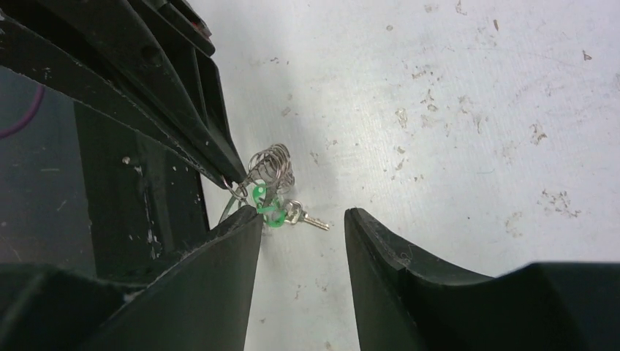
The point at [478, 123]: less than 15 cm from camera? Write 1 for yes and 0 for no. 0
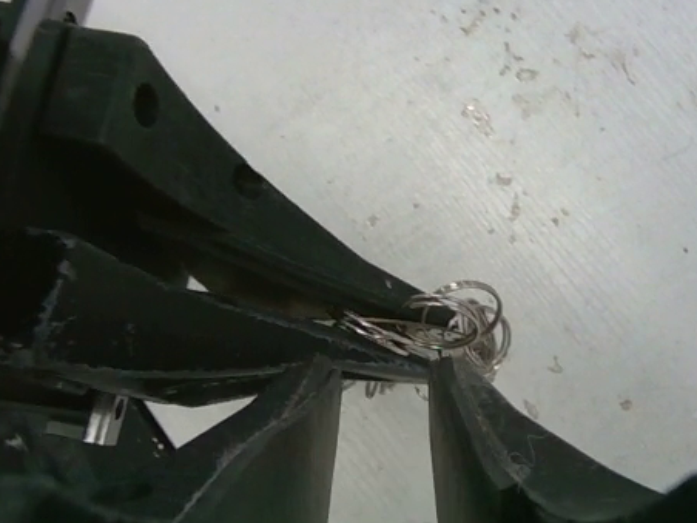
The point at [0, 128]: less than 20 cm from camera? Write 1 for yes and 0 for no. 1
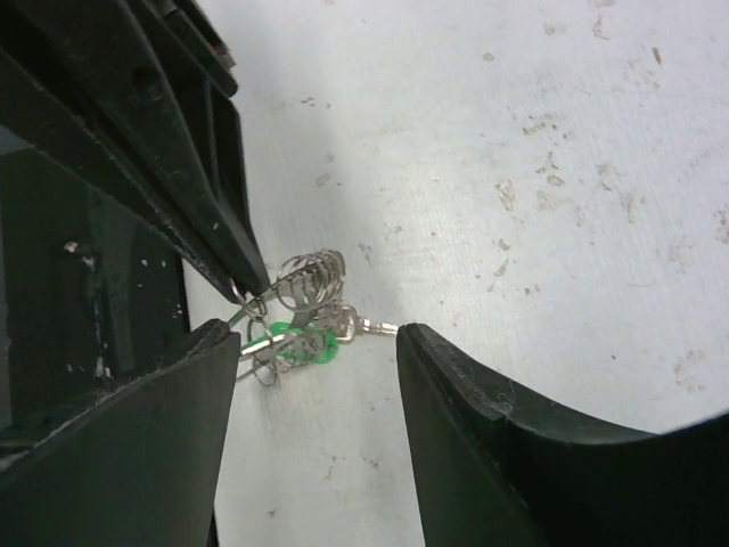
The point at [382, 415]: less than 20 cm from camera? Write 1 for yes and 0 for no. 0
